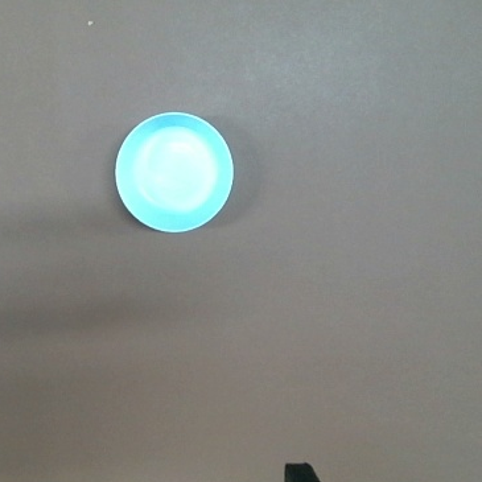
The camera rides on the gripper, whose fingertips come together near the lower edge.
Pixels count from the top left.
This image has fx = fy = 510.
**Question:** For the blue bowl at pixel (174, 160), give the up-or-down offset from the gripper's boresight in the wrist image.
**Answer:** 15.1 centimeters up

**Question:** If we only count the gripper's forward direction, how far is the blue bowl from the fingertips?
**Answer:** 40.9 centimeters

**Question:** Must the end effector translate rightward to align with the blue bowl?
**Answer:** Yep

